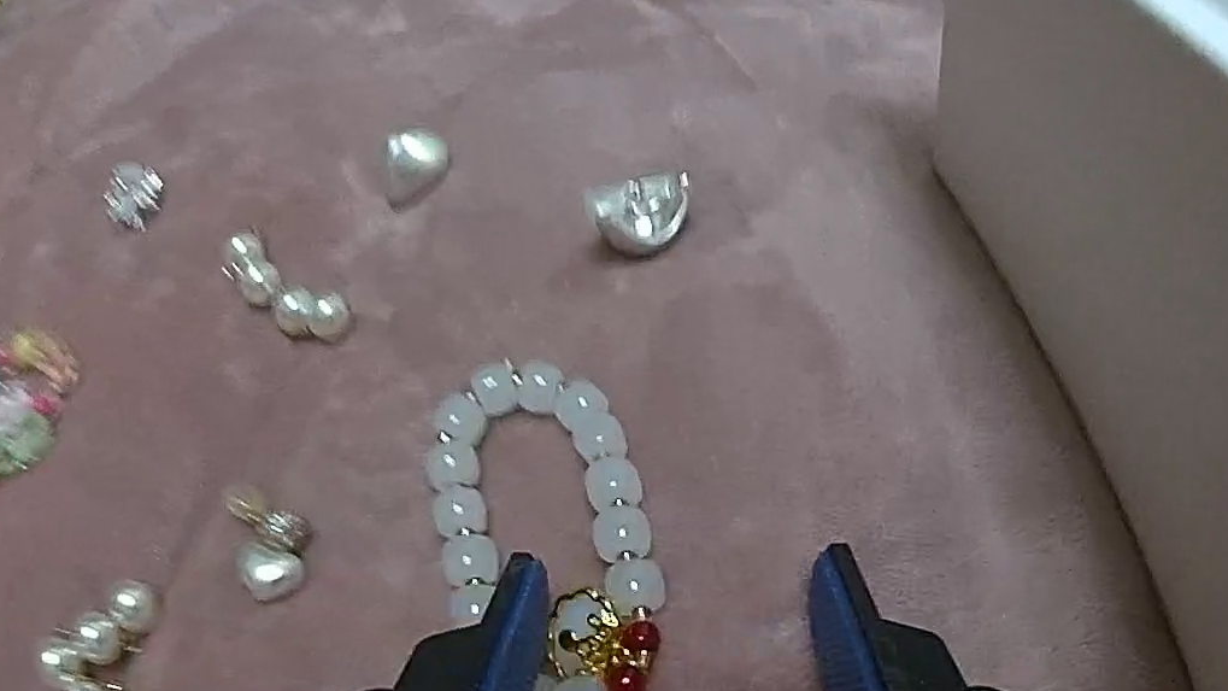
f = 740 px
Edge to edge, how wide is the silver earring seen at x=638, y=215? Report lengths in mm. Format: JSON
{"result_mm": 23}

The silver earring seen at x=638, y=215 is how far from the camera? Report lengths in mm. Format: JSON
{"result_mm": 173}

